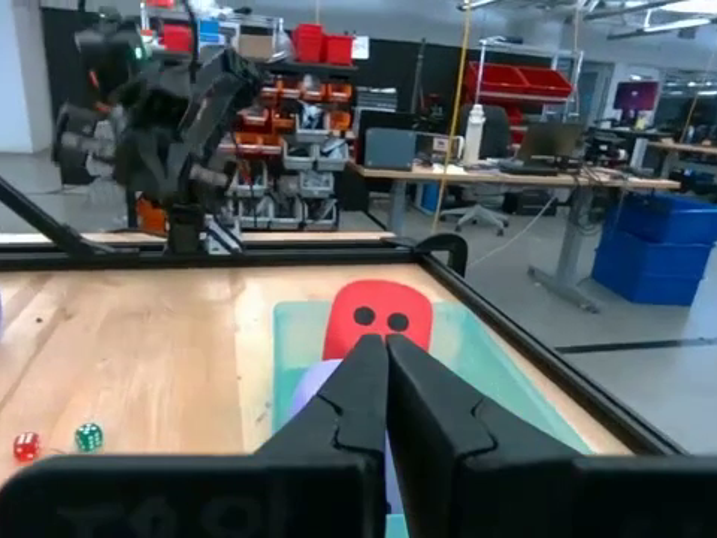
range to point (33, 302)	56 centimetres
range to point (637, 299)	305 centimetres
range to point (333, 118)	233 centimetres
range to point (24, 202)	62 centimetres
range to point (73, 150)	46 centimetres
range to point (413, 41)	438 centimetres
